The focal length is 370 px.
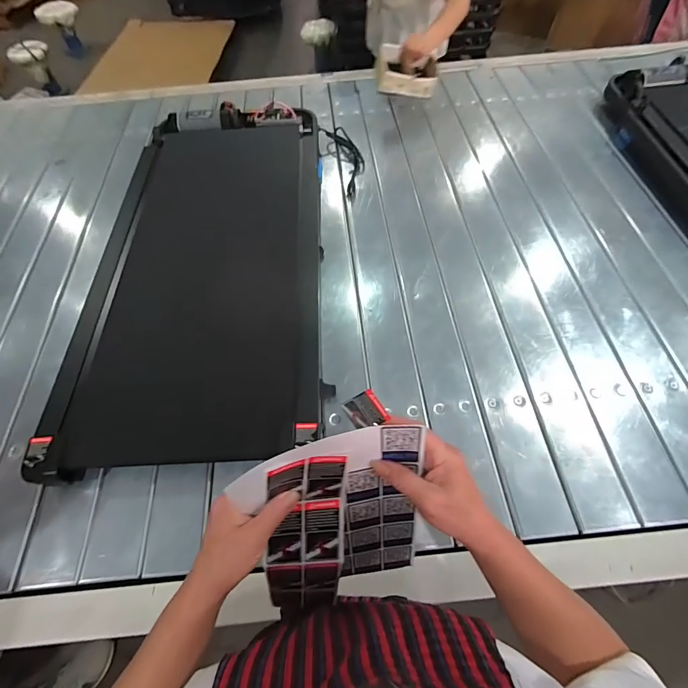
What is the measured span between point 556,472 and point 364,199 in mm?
812

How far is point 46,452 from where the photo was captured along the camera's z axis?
63.4 cm

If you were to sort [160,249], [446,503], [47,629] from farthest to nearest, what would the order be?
[160,249] → [47,629] → [446,503]

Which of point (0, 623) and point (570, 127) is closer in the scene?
point (0, 623)

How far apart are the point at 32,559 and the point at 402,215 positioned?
105.9cm

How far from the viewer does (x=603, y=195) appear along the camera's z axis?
1.06 metres

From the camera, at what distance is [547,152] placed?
118.7cm

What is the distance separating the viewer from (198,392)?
38.43 inches

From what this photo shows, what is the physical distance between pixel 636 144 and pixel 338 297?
104.2cm

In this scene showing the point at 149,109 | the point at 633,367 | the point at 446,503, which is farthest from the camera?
the point at 149,109

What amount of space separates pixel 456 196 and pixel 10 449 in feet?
3.93

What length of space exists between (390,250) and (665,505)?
2.400 feet

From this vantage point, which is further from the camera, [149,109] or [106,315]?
[149,109]

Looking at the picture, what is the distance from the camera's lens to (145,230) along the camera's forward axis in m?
0.91

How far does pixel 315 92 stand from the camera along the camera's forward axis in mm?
1371

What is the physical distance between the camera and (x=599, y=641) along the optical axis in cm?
31.2

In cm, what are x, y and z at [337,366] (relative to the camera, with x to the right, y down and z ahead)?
(-1.3, 4.7, 75.8)

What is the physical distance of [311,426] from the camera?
0.64 meters

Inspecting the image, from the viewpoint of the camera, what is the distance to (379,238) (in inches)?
37.82

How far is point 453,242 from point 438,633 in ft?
2.84

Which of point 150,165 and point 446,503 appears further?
point 150,165

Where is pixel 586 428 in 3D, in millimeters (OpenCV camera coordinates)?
(448, 157, 687)

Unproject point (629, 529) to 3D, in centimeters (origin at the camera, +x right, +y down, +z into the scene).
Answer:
(46.4, 30.1, 60.3)
